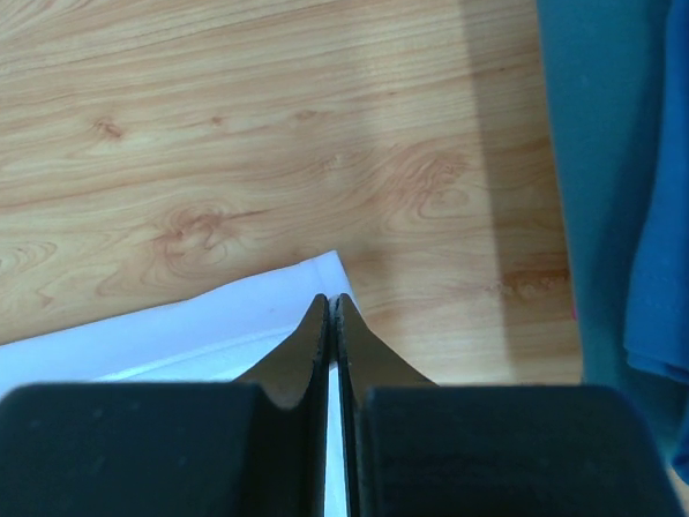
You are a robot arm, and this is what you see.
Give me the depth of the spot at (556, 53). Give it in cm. The camera is 14.2 cm from the spot at (556, 53).
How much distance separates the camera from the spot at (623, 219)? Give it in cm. I'd say 13.4 cm.
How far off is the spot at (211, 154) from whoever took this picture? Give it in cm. It's about 21.9 cm away.
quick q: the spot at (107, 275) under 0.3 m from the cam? Yes.
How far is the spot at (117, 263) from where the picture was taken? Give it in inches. It's about 8.8 in away.
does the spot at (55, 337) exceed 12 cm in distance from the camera Yes.
